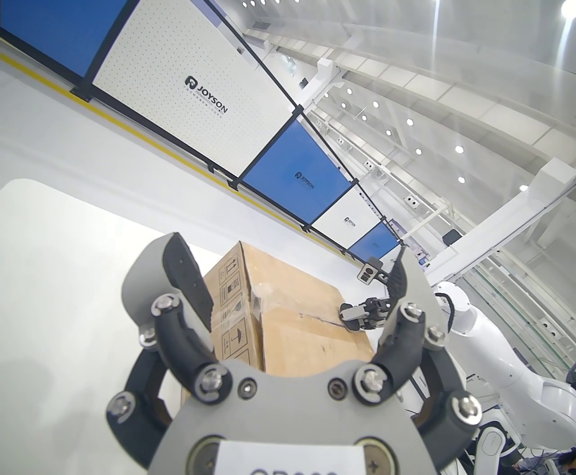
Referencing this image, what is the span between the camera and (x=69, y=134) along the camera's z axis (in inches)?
47.16

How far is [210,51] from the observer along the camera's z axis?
1.632 meters

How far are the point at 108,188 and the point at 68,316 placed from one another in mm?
1272

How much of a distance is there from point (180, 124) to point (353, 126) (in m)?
7.578

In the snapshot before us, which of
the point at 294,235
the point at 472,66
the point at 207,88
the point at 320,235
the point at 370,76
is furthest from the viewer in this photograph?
the point at 370,76

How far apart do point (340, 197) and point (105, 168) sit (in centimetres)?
283.3

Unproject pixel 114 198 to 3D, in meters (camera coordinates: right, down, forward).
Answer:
(-1.015, -0.226, 1.174)

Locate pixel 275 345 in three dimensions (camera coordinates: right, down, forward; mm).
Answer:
(-21, 129, 256)

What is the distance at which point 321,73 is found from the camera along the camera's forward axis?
277.72 inches

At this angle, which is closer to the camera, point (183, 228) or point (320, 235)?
point (183, 228)

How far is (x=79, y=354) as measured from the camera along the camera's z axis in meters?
0.237

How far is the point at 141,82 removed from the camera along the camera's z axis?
1.604 m

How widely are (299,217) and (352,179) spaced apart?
38.16 inches

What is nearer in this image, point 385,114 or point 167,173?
point 167,173

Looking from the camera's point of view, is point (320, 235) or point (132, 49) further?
point (320, 235)

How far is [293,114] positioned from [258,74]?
0.512 metres

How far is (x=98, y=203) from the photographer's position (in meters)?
1.081

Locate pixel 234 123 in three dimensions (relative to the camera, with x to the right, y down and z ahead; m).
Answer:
(-0.577, -1.127, 2.078)

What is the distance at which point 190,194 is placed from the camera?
1.777 metres

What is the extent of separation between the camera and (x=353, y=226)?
3961mm

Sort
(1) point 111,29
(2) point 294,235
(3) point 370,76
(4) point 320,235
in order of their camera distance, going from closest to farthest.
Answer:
(1) point 111,29 → (2) point 294,235 → (4) point 320,235 → (3) point 370,76

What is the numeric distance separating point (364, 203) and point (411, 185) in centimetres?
567.1

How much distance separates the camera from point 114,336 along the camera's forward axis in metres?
0.278
